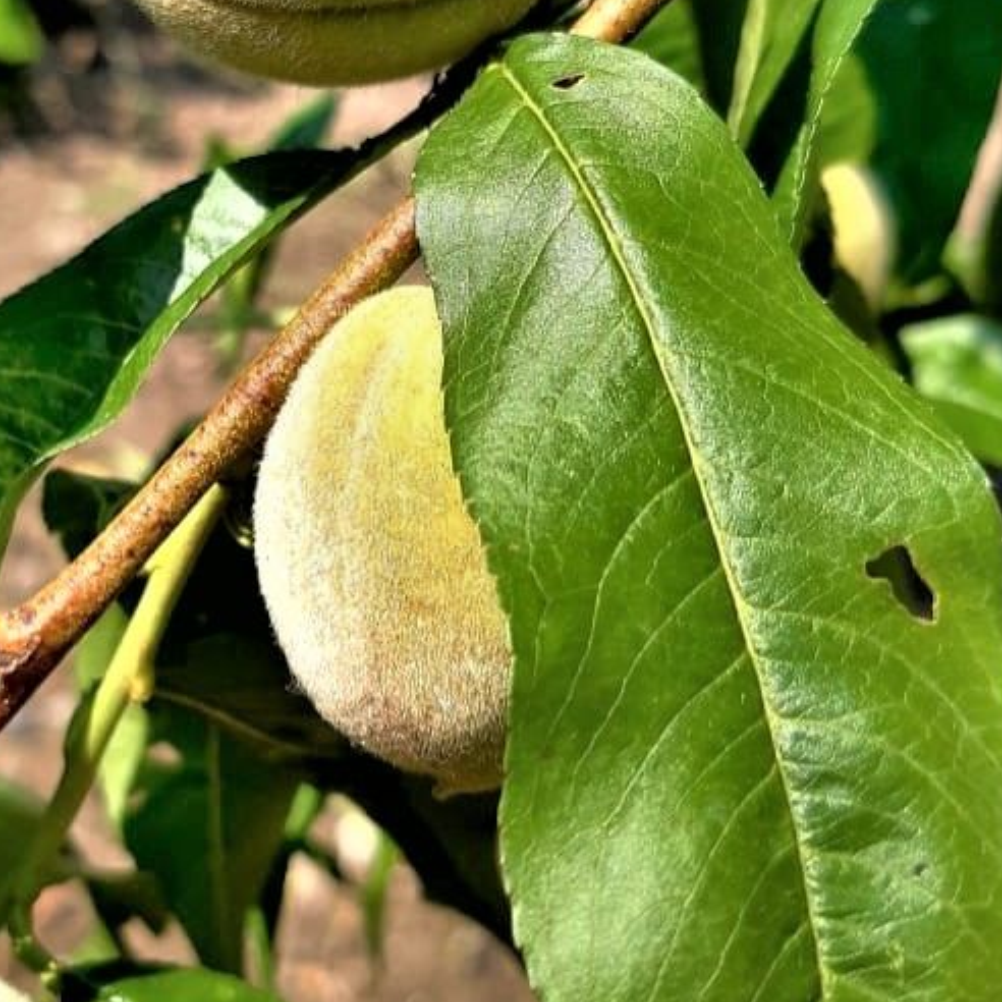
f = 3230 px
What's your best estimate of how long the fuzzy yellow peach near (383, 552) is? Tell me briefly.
Estimated 42 millimeters.
